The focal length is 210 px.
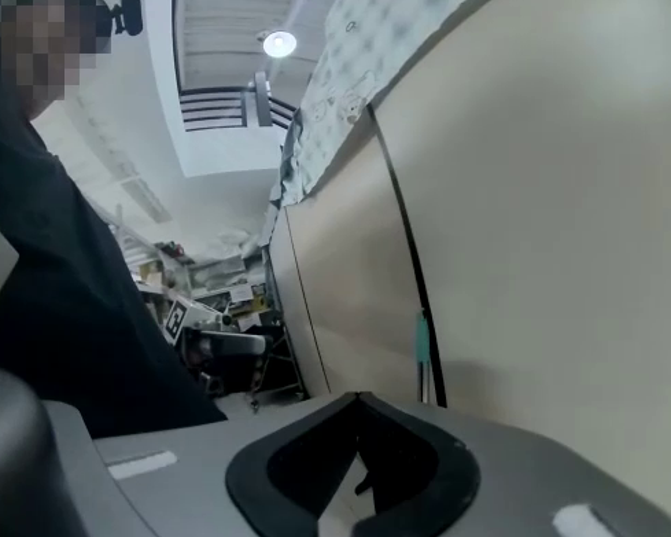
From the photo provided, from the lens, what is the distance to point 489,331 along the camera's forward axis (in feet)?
0.749

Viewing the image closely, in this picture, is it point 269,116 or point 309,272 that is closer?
point 309,272

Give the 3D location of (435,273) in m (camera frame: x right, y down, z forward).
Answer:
(0.158, 0.006, 0.306)

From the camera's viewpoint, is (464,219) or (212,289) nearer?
(464,219)

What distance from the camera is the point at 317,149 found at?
2.097 ft

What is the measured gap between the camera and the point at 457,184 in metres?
0.243

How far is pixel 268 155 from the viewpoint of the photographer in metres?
2.194

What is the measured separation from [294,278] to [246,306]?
72.72 inches

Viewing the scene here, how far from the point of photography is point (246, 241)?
8.996ft

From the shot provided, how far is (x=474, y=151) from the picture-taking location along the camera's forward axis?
212mm

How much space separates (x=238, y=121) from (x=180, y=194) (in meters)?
1.105

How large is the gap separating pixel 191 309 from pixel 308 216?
0.636m

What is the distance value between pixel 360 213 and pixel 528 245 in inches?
14.46

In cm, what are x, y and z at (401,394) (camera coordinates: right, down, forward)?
(16.3, 31.7, 44.7)

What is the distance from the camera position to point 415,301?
1.191 feet

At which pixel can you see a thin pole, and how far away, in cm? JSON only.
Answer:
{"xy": [415, 242], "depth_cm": 33.7}

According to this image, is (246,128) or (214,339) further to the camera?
(246,128)

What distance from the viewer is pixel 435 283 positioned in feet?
1.011
